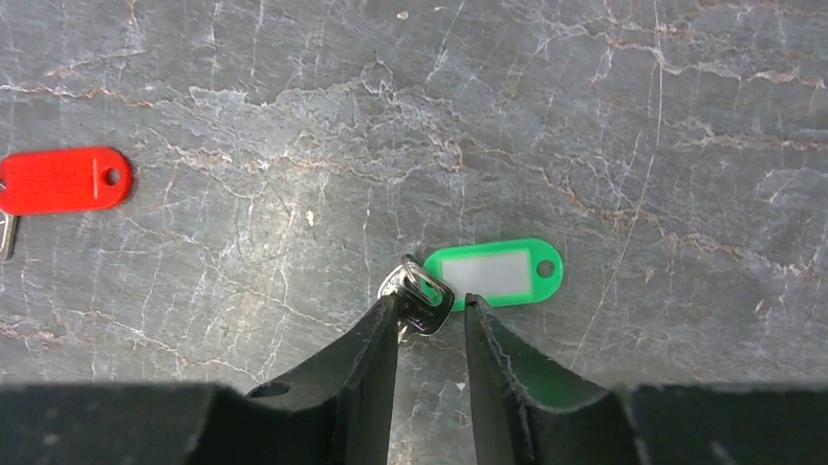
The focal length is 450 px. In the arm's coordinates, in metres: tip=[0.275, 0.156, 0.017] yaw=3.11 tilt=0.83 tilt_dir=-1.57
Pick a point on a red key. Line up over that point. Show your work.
Red key: at (69, 180)
Where the gripper would land: (431, 300)
Gap right in the image ≈ -0.126 m
Gap up in the image ≈ 0.041 m
Image right, in the arm's axes = (cos(yaw), sin(yaw)) = (cos(3.11), sin(3.11)) = (-1.000, 0.032)
Image up, in the arm's axes = (-sin(yaw), cos(yaw)) = (-0.032, -1.000)
Move = gap right × image right + gap up × image up = -0.126 × (-1.000, 0.032) + 0.041 × (-0.032, -1.000) = (0.125, -0.045) m
New position = tip + move = (0.275, 0.156) + (0.125, -0.045) = (0.400, 0.111) m
Distance to move = √(0.125² + (-0.045)²) = 0.133 m
Lined up before moving (within 0.02 m)? 0.133 ≥ 0.02, so no
